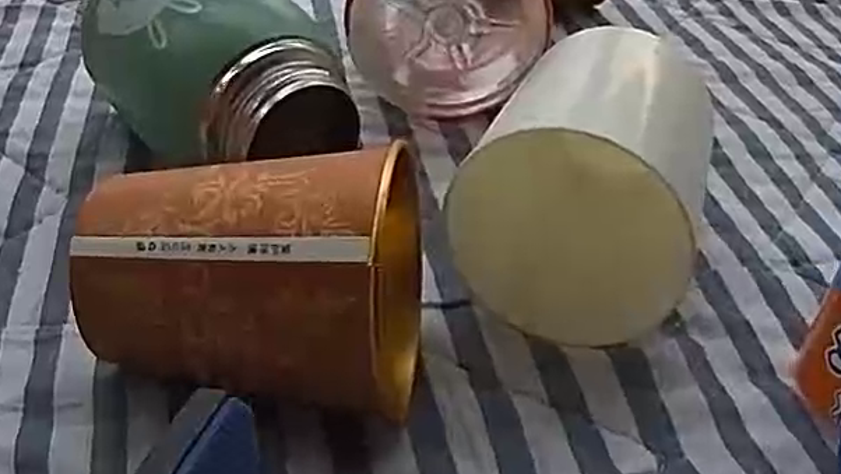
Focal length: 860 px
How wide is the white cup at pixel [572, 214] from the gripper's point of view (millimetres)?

~66 millimetres

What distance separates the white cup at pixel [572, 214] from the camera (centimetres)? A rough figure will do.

~23 centimetres

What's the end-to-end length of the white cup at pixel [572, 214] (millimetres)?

~102 millimetres

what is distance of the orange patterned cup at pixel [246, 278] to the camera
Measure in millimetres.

~185 millimetres

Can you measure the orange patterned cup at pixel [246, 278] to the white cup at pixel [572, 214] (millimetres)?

~90 millimetres

